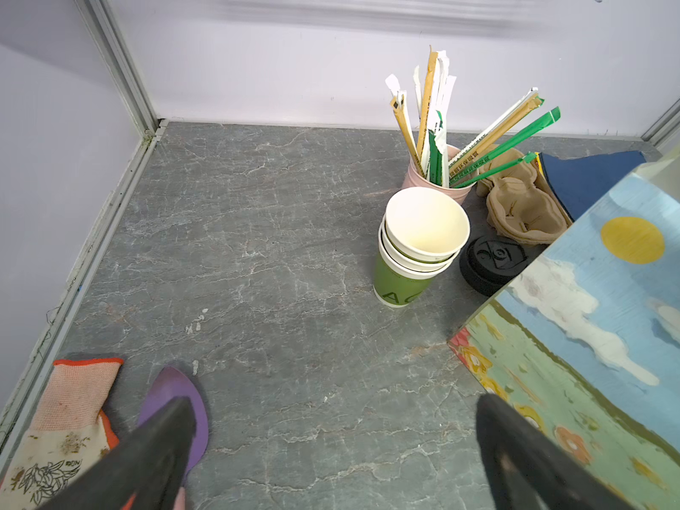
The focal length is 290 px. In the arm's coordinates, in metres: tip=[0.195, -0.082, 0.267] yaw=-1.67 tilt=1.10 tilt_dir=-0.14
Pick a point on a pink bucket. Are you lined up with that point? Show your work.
Pink bucket: pixel (415, 179)
Going straight down, the gripper lands at: (307, 458)
Error right in the image ≈ 0.135 m
Error up in the image ≈ 0.293 m
Image right, in the arm's axes = (cos(yaw), sin(yaw)) = (cos(-1.67), sin(-1.67)) = (-0.099, -0.995)
Image up, in the arm's axes = (-sin(yaw), cos(yaw)) = (0.995, -0.099)
Move = error right × image right + error up × image up = 0.135 × (-0.099, -0.995) + 0.293 × (0.995, -0.099) = (0.278, -0.163) m
New position = tip + move = (0.195, -0.082) + (0.278, -0.163) = (0.473, -0.245) m
Length of the move = √(0.278² + (-0.163)²) = 0.322 m
Lined up (within 0.02 m)? 0.322 ≥ 0.02, so no
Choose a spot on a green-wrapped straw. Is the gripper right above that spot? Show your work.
Green-wrapped straw: pixel (554, 114)
Going straight down, the gripper lands at: (307, 458)
Error right in the image ≈ 0.260 m
Error up in the image ≈ 0.289 m
Image right, in the arm's axes = (cos(yaw), sin(yaw)) = (cos(-1.67), sin(-1.67)) = (-0.099, -0.995)
Image up, in the arm's axes = (-sin(yaw), cos(yaw)) = (0.995, -0.099)
Move = error right × image right + error up × image up = 0.260 × (-0.099, -0.995) + 0.289 × (0.995, -0.099) = (0.262, -0.287) m
New position = tip + move = (0.195, -0.082) + (0.262, -0.287) = (0.457, -0.369) m
Length of the move = √(0.262² + (-0.287)²) = 0.389 m
Lined up (within 0.02 m)? 0.389 ≥ 0.02, so no
